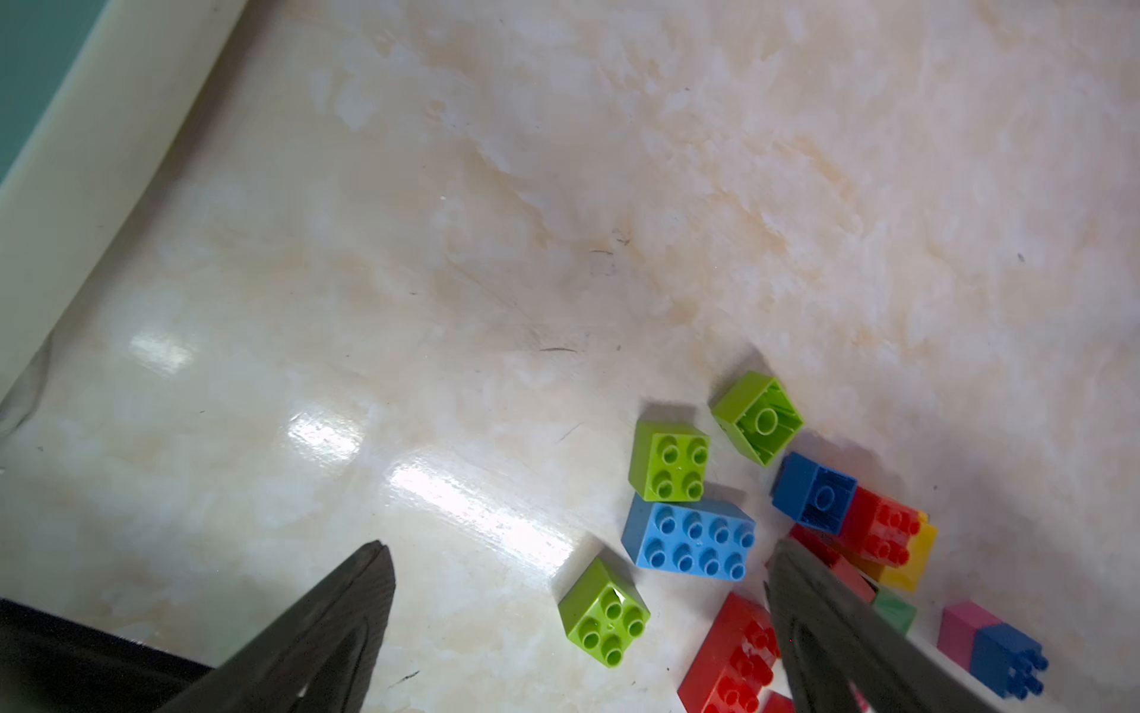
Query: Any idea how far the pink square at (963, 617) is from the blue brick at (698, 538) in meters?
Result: 0.251
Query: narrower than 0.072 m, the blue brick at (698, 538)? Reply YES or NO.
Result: YES
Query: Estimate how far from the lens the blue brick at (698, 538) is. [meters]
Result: 0.197
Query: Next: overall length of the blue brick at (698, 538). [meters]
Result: 0.068
